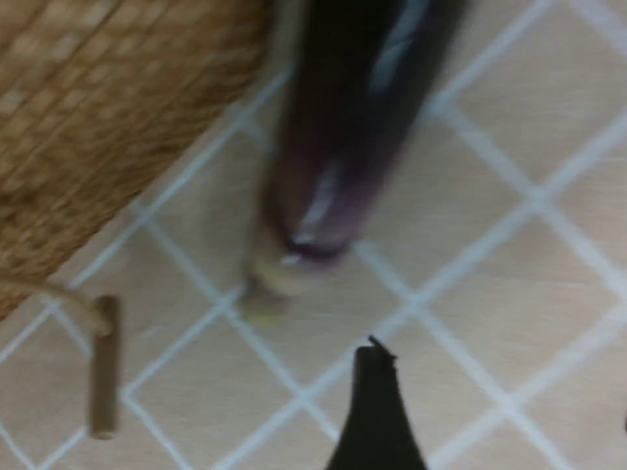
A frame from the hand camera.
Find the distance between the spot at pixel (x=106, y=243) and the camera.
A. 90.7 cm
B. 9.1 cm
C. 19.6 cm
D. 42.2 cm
C. 19.6 cm
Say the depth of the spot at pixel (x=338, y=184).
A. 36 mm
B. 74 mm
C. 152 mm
C. 152 mm
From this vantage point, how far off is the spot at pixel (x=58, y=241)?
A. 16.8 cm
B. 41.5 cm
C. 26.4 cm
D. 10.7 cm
A. 16.8 cm
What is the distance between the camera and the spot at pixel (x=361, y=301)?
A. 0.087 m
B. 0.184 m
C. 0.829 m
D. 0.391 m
B. 0.184 m
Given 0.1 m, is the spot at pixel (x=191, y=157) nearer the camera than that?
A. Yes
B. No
B. No
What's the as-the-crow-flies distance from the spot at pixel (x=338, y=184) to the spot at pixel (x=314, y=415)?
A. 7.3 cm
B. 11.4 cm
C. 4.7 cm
A. 7.3 cm
